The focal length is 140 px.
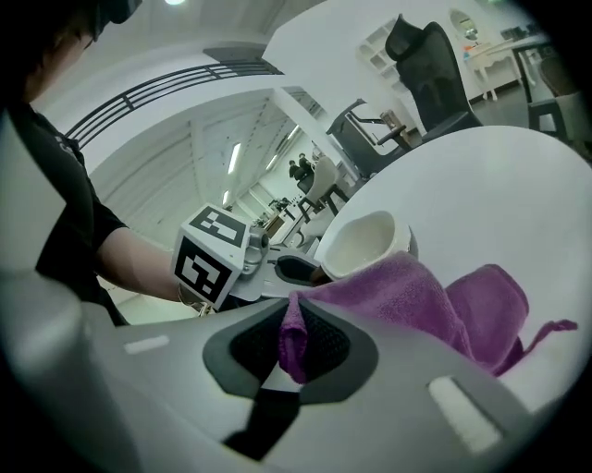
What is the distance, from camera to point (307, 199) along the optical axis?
1.332m

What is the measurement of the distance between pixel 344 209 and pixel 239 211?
5590mm

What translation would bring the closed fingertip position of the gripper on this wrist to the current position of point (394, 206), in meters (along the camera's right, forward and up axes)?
(0.197, 0.126, 0.104)

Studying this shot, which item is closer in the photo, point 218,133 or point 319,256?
point 319,256

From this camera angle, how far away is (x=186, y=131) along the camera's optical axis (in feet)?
5.303

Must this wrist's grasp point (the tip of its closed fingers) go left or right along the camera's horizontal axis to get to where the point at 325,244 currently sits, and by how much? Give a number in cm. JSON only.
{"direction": "right", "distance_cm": 8.3}

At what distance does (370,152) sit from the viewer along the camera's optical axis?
1.698 metres

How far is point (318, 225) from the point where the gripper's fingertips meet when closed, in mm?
1027

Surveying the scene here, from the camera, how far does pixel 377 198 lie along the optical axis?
296mm

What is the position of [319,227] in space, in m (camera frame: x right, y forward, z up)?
(0.189, 1.056, 0.040)

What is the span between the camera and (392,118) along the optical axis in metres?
1.641

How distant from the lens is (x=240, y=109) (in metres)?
2.166

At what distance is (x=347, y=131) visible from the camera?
1644 mm

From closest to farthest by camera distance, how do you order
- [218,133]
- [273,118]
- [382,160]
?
[382,160]
[218,133]
[273,118]

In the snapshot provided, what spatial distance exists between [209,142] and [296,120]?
1846mm

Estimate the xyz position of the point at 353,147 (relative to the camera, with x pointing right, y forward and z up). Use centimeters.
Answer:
(85.4, 175.8, 124.2)

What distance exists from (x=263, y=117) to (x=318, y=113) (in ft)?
9.122

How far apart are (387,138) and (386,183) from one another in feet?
2.724

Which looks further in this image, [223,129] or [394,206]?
[223,129]

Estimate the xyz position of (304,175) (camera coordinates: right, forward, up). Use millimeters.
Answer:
(236, 3162, 1371)

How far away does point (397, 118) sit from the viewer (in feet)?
6.036

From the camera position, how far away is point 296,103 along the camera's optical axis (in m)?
2.059

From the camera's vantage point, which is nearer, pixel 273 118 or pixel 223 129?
pixel 223 129

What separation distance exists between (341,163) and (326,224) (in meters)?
1.949

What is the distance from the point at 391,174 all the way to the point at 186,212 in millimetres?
5340

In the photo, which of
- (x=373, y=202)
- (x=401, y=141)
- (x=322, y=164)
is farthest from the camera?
(x=322, y=164)
